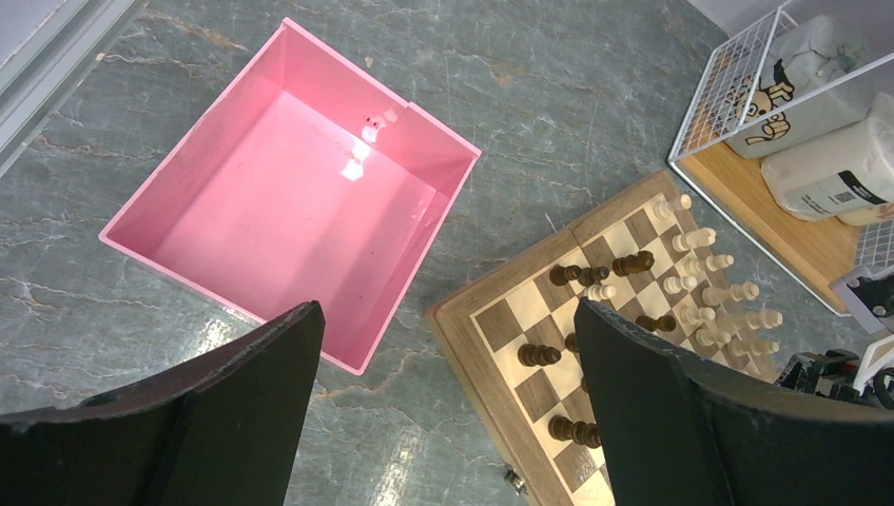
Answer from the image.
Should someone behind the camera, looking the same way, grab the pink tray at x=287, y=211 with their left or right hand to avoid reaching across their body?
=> left
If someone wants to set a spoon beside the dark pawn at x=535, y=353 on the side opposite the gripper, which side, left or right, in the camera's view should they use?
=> right
